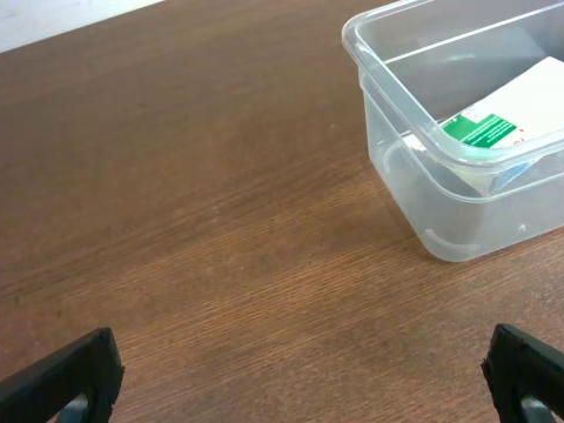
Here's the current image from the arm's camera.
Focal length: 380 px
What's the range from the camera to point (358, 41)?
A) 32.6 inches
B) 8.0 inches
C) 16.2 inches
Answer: B)
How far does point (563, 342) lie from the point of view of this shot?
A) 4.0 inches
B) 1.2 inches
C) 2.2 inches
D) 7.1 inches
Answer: D)
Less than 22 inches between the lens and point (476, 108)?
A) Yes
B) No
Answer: A)
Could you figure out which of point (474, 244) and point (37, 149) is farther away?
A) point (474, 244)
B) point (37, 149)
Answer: B)
